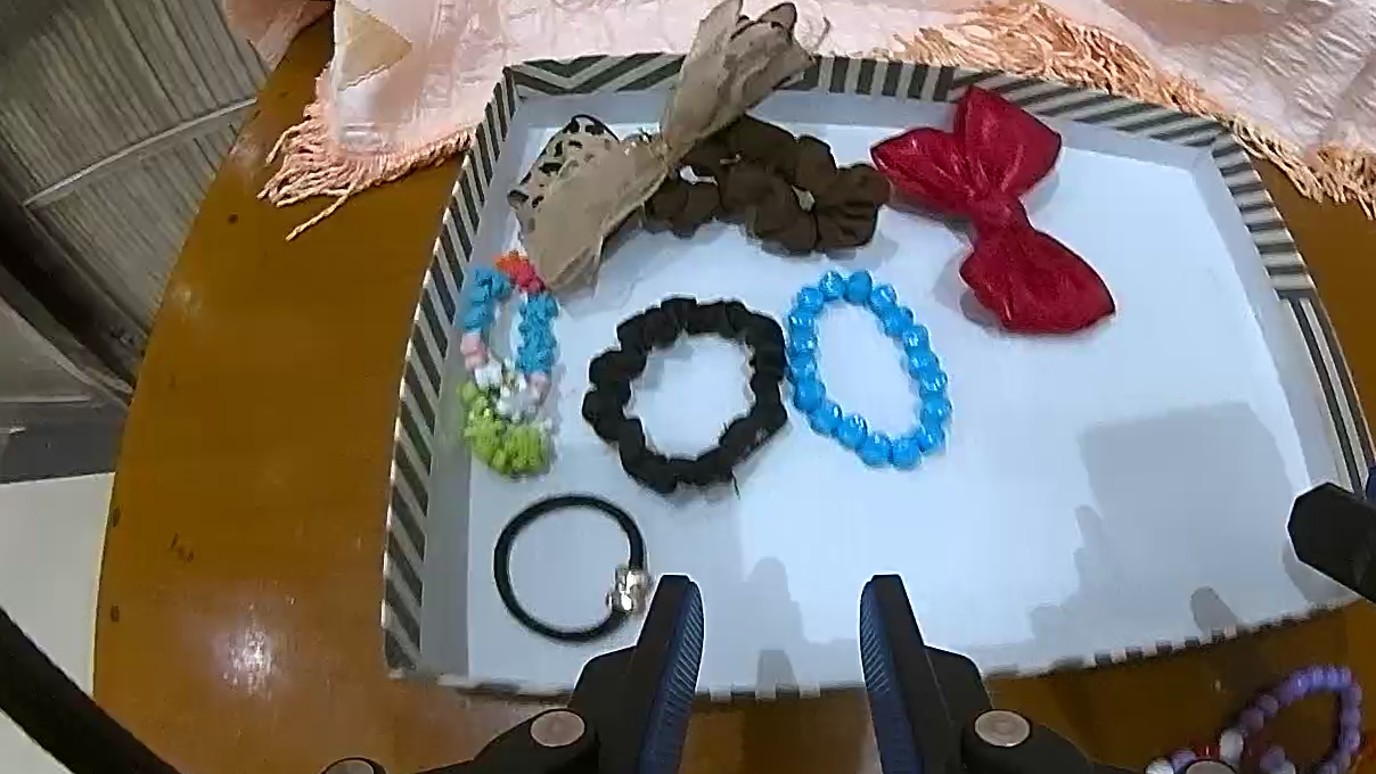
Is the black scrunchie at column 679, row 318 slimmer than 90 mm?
yes

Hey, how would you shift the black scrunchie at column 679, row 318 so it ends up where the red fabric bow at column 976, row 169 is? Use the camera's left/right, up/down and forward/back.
107 mm right; 63 mm up; 28 mm forward

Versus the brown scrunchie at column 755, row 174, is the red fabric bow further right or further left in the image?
right

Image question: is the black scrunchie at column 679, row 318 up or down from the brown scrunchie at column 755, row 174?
down

